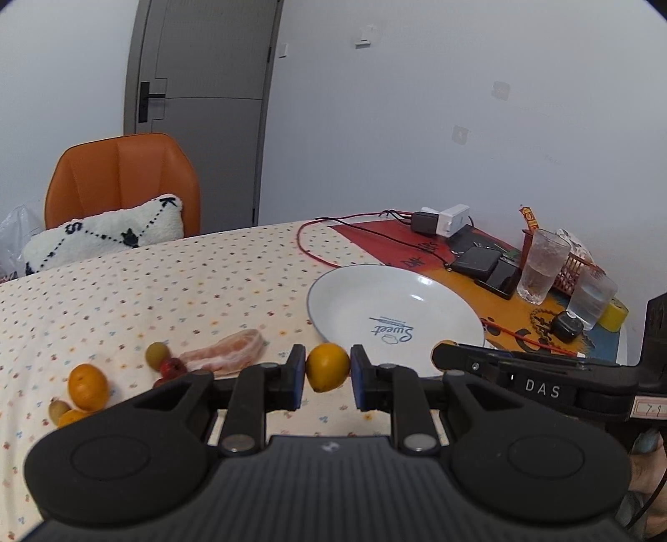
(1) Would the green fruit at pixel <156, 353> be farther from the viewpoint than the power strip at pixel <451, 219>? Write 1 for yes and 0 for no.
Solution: 0
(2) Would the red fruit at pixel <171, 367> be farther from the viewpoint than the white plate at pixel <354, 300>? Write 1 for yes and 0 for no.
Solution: 0
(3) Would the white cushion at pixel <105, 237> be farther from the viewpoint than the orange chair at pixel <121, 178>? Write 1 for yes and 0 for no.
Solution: 0
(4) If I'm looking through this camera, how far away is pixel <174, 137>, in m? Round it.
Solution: 1.48
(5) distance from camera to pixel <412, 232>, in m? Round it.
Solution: 0.69
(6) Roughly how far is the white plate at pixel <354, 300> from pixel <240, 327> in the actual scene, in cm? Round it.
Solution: 15
